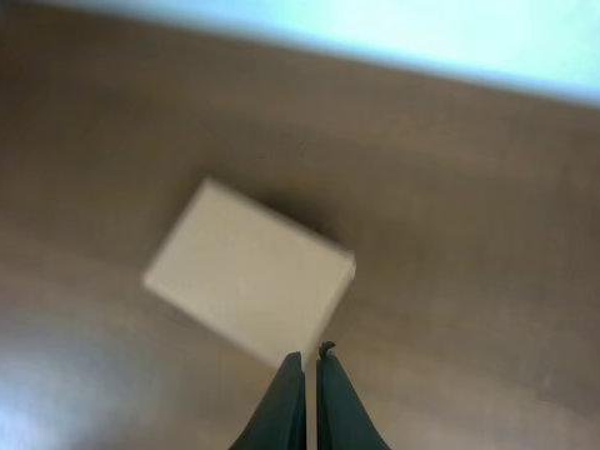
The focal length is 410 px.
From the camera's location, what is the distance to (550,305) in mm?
495

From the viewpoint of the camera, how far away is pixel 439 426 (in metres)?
0.469

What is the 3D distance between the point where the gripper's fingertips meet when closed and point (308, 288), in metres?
0.341

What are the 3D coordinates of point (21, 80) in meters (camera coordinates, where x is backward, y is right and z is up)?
(-0.734, -0.497, 0.259)

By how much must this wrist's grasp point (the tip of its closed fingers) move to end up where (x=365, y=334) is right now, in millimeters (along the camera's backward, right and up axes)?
(-419, 81, -105)

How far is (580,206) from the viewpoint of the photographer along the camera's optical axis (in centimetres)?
53.1

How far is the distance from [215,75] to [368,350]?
499 mm

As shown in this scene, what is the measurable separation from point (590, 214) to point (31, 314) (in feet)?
2.568

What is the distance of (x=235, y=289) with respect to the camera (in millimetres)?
443

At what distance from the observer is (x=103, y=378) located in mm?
539

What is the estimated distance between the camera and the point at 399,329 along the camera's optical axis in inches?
20.09

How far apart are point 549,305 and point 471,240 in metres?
0.122

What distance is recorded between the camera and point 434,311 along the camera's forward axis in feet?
1.678

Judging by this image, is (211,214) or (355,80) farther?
(355,80)

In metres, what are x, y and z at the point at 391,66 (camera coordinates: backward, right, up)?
(-0.639, 0.147, 0.252)

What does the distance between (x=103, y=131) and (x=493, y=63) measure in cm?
61.1

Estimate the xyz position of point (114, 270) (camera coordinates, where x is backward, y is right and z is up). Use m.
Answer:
(-0.588, -0.265, -0.065)

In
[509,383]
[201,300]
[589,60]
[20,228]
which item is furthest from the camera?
[20,228]

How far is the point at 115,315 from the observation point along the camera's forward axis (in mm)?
566

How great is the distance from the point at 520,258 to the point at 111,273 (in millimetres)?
562

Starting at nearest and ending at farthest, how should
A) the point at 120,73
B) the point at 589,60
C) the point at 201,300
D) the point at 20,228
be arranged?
the point at 201,300 < the point at 589,60 < the point at 20,228 < the point at 120,73

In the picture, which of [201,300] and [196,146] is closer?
[201,300]

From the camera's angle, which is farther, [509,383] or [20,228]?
[20,228]

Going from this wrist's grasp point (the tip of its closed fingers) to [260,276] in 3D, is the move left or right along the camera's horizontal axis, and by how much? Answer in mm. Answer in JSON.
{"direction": "left", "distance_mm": 45}

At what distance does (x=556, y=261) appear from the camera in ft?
1.679

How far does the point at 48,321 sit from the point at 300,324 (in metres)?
0.386

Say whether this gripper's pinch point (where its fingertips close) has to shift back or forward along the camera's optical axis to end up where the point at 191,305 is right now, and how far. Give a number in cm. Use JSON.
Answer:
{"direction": "forward", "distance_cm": 34.5}
